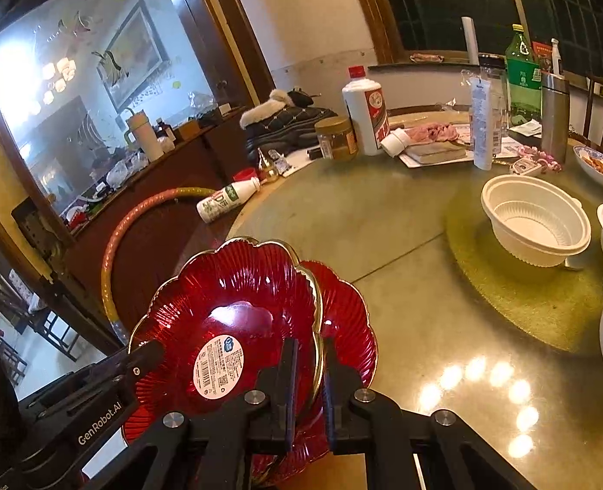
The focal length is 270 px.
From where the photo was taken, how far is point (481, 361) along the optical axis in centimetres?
18.8

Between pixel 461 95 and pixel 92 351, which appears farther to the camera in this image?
pixel 92 351

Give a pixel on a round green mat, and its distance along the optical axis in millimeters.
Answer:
[527,306], 187 millimeters

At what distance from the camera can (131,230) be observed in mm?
964

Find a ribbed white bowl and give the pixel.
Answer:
[535, 220]

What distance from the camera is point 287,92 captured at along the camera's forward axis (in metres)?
0.630

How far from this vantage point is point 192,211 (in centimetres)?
118.5

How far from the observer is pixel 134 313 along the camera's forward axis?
0.947 metres

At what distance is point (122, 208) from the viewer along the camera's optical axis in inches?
37.23

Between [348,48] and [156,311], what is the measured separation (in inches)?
70.74

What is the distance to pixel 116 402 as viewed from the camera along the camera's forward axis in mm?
90

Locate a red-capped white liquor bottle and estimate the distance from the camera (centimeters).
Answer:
[365,112], 44.6 centimeters

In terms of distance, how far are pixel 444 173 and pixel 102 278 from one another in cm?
115.3

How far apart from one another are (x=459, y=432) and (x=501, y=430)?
6.93 inches

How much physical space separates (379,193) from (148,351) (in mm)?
400

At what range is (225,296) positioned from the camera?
0.198 m

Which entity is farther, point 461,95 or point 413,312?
point 461,95

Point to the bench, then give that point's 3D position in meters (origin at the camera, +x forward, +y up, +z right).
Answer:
(407, 246), at (0.325, 0.000, 0.136)

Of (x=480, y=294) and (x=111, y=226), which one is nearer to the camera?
(x=480, y=294)

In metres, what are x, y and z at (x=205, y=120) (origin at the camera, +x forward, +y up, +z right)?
(1.262, 0.686, -0.514)

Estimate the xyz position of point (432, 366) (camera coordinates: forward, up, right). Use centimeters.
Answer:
(20.4, -10.9, 12.1)
